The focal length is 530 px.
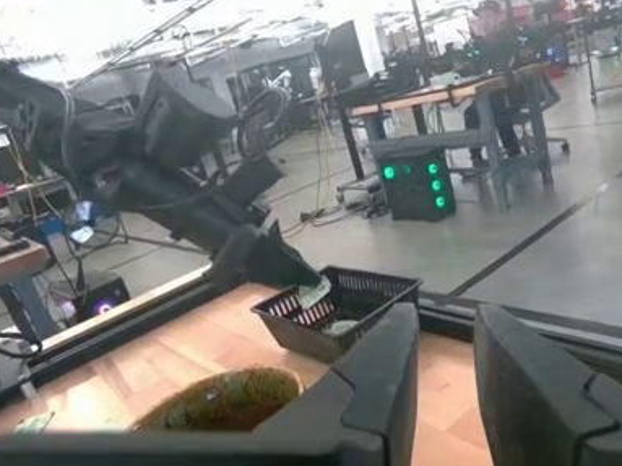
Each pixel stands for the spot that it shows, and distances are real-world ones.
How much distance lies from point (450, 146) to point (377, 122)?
0.754m

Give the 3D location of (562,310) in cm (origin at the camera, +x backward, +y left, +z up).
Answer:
(-207.9, -106.5, -33.0)

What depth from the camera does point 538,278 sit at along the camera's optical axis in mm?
2453

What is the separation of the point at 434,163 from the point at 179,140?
337.6cm

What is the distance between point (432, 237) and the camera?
3.490 metres

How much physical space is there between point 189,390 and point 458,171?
3891mm

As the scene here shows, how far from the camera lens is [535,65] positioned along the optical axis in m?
3.497

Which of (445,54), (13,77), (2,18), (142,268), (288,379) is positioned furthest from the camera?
(2,18)

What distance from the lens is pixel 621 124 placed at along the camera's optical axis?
385.7 centimetres

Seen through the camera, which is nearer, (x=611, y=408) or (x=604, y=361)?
(x=611, y=408)

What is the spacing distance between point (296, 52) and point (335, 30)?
1.719 feet

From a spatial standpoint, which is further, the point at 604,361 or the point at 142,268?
the point at 142,268

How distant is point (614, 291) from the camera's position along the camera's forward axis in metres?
2.072

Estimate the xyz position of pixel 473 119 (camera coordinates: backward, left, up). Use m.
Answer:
(-3.718, -1.191, 0.834)

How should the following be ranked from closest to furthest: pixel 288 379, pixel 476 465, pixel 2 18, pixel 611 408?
1. pixel 611 408
2. pixel 288 379
3. pixel 476 465
4. pixel 2 18

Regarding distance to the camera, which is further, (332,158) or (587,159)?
(332,158)

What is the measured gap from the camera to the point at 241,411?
30.7cm

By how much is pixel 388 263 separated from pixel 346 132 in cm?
168.2

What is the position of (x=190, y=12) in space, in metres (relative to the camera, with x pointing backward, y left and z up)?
(-4.848, 1.031, 1.944)

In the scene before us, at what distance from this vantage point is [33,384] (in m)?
0.694

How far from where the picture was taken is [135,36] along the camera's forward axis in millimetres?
4832

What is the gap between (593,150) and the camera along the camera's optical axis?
390.1 cm

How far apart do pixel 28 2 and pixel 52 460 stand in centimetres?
540.3
